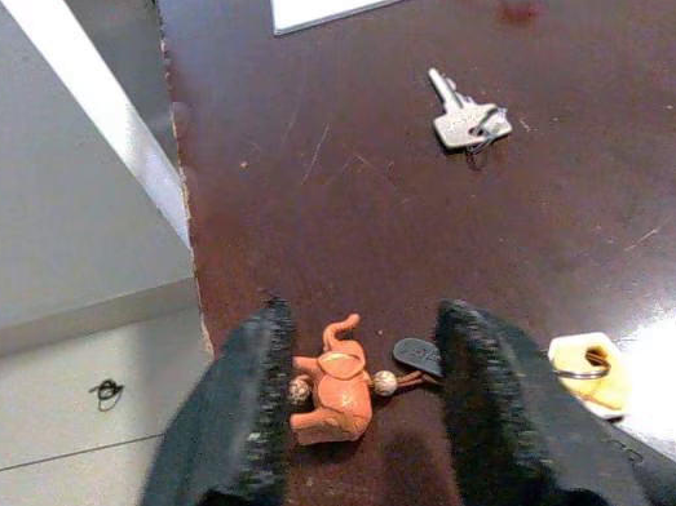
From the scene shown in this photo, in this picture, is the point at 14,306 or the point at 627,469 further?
the point at 14,306

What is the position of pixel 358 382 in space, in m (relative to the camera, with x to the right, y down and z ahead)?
(0.006, 0.036, 0.142)

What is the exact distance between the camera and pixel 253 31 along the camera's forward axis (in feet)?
0.915

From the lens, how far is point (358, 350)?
0.150 m

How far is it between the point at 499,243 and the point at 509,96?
70 mm

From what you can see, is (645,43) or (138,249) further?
(138,249)

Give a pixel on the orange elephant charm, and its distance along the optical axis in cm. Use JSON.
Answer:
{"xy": [332, 394], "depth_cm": 13.9}

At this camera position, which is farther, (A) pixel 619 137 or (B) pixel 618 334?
(A) pixel 619 137

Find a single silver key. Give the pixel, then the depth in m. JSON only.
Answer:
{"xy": [465, 121], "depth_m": 0.198}

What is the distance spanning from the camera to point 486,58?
0.219 m

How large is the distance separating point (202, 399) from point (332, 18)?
23.6cm

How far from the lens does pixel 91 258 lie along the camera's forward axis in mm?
836

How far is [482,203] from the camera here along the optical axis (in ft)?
0.573

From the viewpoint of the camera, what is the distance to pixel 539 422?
0.240 feet

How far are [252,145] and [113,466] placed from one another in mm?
802

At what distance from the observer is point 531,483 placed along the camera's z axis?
0.225 ft

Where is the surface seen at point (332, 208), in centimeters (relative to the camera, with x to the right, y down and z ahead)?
(-0.2, -1.6, 18.9)

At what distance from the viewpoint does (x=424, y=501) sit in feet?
0.408

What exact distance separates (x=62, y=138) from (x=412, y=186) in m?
0.629
